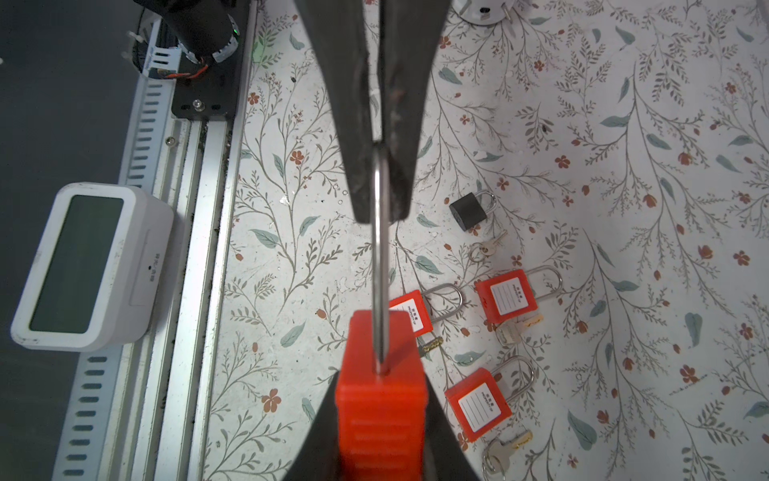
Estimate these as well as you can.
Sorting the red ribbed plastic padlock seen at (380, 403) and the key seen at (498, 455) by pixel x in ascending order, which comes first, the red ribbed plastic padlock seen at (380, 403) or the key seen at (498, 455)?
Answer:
The red ribbed plastic padlock
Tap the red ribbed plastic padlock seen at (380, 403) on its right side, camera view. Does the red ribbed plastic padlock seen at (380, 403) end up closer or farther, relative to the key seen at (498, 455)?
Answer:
Farther
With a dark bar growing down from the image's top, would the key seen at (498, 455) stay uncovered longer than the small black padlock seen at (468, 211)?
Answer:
Yes
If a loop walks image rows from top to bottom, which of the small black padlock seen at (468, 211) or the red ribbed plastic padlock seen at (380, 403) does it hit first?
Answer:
The small black padlock
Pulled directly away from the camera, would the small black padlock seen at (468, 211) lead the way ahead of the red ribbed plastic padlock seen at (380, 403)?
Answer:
Yes
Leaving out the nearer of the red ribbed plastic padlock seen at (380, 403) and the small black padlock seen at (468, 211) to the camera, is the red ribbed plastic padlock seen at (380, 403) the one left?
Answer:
No
